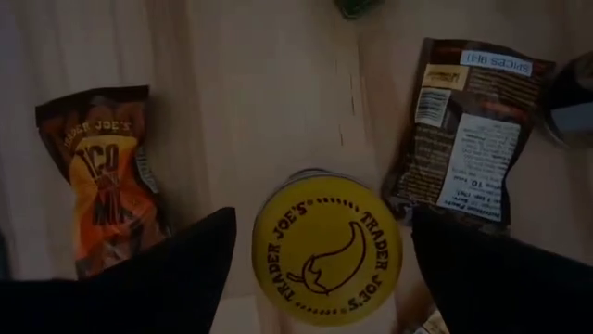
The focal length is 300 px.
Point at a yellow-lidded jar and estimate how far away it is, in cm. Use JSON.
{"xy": [326, 248], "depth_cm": 9.3}
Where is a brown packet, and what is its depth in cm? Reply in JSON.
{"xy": [468, 131], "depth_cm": 18.4}
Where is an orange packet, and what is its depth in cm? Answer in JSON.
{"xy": [107, 186], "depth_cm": 18.5}
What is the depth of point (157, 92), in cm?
20.2
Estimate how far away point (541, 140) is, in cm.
19.6
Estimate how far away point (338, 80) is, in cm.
19.9
